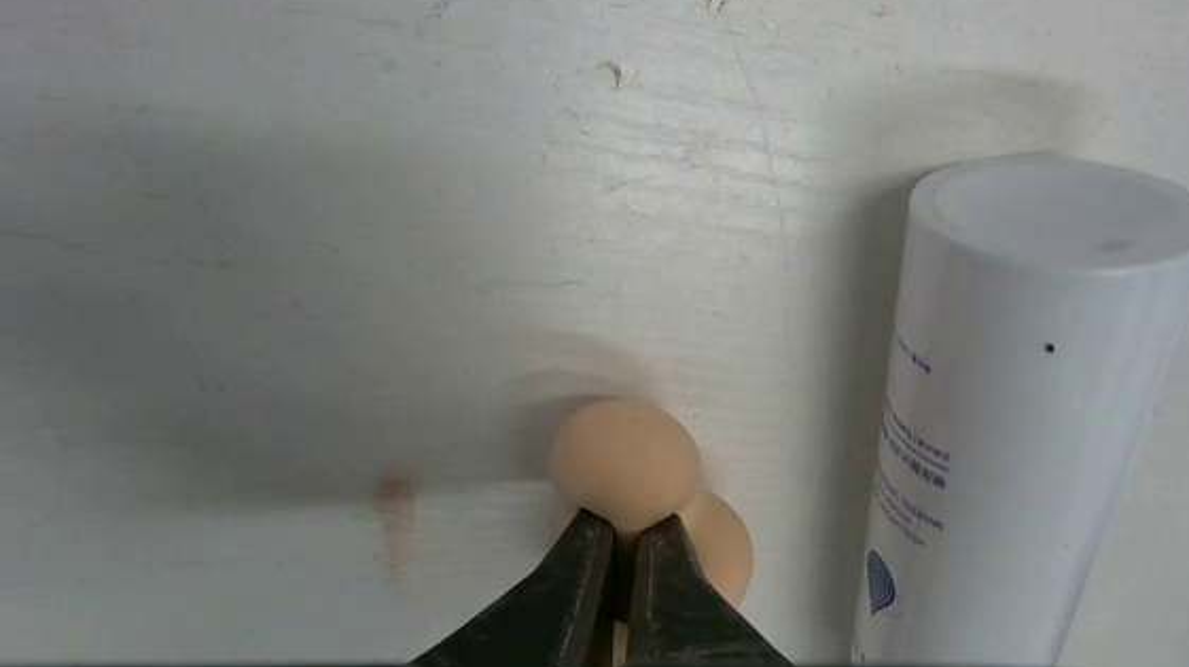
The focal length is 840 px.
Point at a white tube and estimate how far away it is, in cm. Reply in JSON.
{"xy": [1052, 272], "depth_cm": 11.4}
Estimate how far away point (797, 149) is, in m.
0.14
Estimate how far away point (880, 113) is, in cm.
13.6
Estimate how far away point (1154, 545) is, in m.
0.23
